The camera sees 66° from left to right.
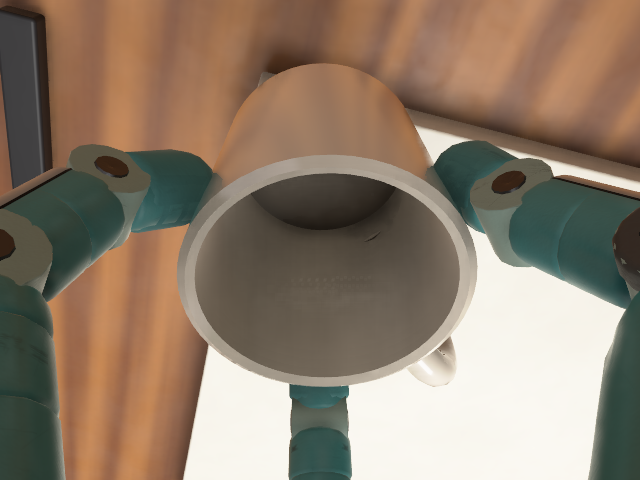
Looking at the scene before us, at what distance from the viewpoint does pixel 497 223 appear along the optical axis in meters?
0.097

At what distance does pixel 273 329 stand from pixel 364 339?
0.026m

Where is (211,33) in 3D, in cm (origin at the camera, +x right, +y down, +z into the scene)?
(-5.2, -9.9, 23.7)

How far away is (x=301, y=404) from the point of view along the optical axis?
0.475 feet

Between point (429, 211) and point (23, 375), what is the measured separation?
10.9 centimetres

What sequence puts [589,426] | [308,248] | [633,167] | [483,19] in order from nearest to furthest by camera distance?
[308,248], [483,19], [633,167], [589,426]

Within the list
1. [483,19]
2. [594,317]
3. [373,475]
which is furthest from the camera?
[373,475]

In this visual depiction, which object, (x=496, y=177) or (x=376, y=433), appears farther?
(x=376, y=433)

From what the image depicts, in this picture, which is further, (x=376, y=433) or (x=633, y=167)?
(x=376, y=433)

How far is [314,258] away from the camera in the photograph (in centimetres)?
17.6

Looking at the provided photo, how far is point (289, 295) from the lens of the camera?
158mm

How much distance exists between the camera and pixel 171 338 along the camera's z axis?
354 mm

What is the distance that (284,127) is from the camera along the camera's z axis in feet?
0.371

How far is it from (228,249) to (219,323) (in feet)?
0.089

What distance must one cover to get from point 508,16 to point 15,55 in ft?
0.758

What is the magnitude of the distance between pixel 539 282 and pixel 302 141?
0.780 ft

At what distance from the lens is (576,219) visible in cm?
8.2

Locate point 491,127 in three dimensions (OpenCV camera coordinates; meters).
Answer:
(0.092, -0.060, 0.265)

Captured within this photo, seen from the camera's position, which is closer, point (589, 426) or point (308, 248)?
point (308, 248)

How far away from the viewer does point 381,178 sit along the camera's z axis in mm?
100

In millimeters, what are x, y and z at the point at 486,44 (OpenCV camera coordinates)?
(81, -95, 241)

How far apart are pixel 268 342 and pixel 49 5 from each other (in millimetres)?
198

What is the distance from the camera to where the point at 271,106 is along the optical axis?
130mm
